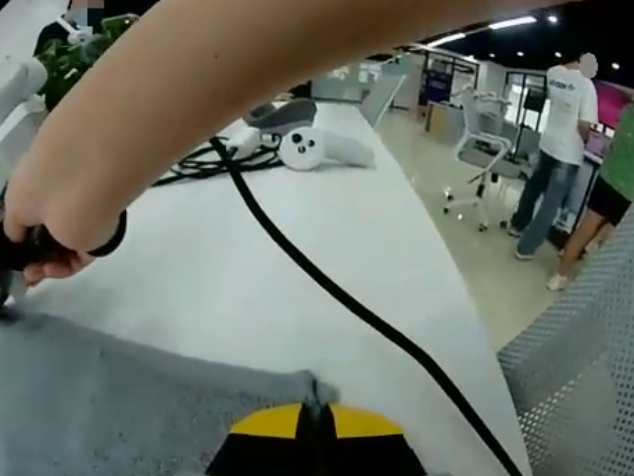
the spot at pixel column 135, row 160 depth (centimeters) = 8
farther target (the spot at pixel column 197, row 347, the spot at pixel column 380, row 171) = spot at pixel column 380, row 171
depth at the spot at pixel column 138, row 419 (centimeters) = 10
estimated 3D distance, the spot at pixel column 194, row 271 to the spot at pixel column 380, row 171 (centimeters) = 31
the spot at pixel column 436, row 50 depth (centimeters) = 506
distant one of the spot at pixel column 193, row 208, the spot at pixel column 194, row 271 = spot at pixel column 193, row 208
